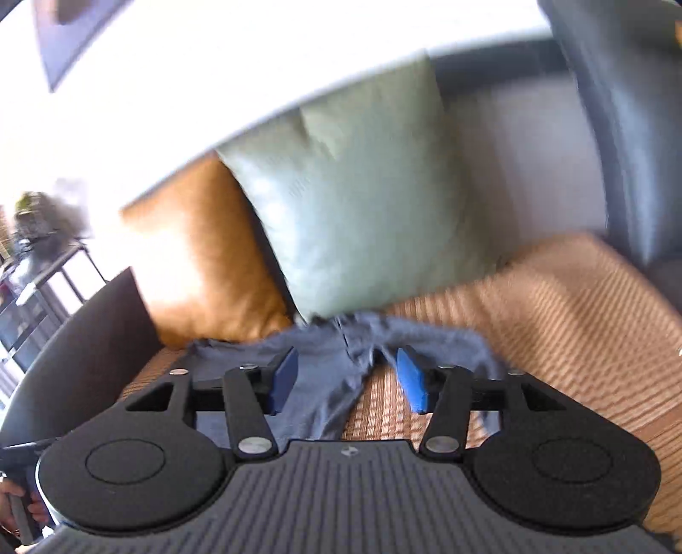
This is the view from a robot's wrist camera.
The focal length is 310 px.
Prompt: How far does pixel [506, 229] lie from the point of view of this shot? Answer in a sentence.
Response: In this image, the depth of pixel [506, 229] is roughly 62.2 cm.

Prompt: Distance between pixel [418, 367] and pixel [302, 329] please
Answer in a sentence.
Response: The estimated distance from pixel [302, 329] to pixel [418, 367] is 54.0 cm.

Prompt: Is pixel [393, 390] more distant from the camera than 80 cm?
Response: no

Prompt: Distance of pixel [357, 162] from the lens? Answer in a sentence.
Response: Pixel [357, 162] sits 49.5 cm from the camera.

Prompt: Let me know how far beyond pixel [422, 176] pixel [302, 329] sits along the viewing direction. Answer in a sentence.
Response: Subtracting the depth of pixel [422, 176] from that of pixel [302, 329] gives 12.2 cm.

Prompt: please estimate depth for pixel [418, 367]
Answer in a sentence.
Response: The picture puts pixel [418, 367] at a depth of 10.2 cm.

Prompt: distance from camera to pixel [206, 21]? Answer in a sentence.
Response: The distance from the camera to pixel [206, 21] comes out to 54.9 cm.

